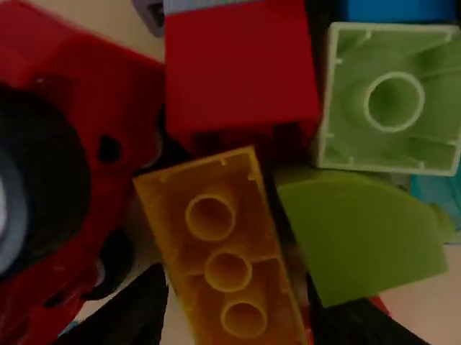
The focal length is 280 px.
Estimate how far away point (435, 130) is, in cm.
6.6
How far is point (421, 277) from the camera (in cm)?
6.6
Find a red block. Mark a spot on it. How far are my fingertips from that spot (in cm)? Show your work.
Where the fingertips would meet: at (238, 277), depth ~ 9.5 cm
Red block: at (240, 79), depth ~ 6.4 cm
Ahead = object depth - fingertip depth = 6.4 - 9.5 = -3.1 cm
Right of the fingertips ~ 0.0 cm
Down from the fingertips ~ -5.6 cm
Total distance = sqrt(ahead**2 + right**2 + down**2) = sqrt((-3.1)**2 + 0.0**2 + (-5.6)**2) = 6.4 cm
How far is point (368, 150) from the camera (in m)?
0.070
